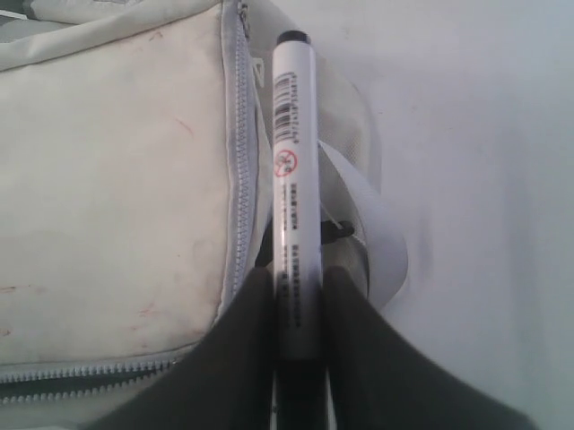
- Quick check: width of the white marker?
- 1.1 cm
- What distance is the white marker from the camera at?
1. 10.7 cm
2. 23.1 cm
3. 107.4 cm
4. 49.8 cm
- 1.
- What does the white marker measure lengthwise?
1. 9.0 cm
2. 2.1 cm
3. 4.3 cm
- 1.
